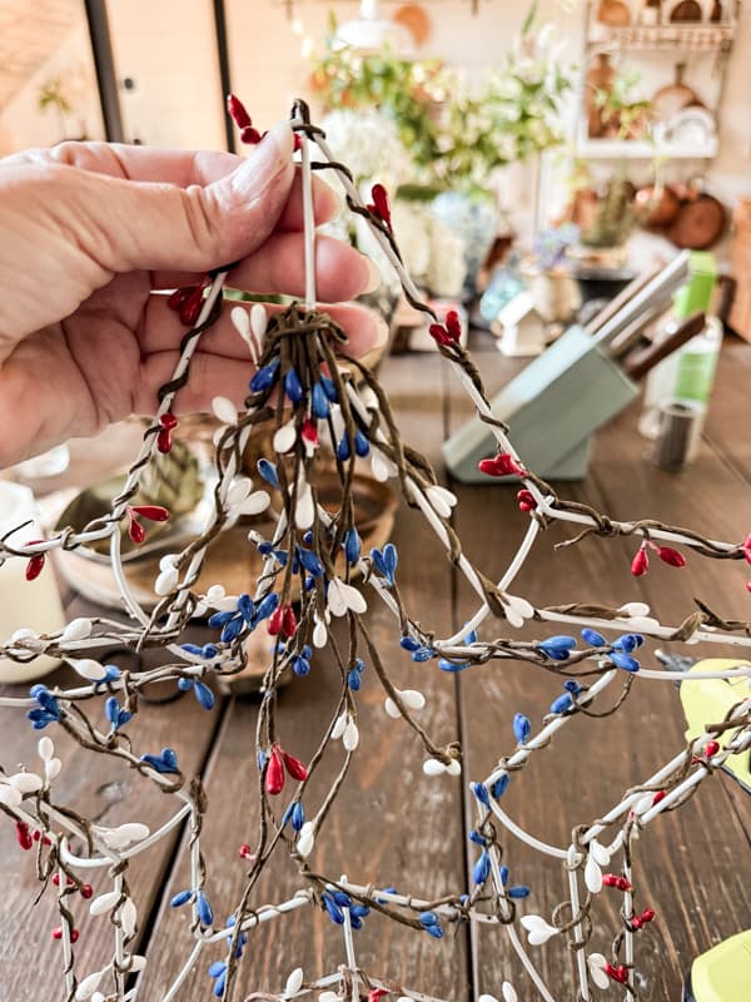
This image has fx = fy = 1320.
(1) If you measured the bottle seen at (689, 358) with a tape, what would you get along its longest side?
Options: 0.22 meters | 0.34 meters | 0.14 meters
Solution: 0.22 meters
(2) The green knife block seen at (548, 411) — how wide is it in reality?
Options: 0.37 meters | 0.12 meters | 0.64 meters | 0.21 meters
Solution: 0.12 meters
(3) Tell me the width of the bottle seen at (689, 358) in the real world.
Options: 0.53 meters | 0.07 meters | 0.27 meters | 0.14 meters
Solution: 0.07 meters
(4) How far from the camera would you say the blue vase seen at (468, 229) is?
Options: 2.00 meters | 0.95 meters
Solution: 2.00 meters
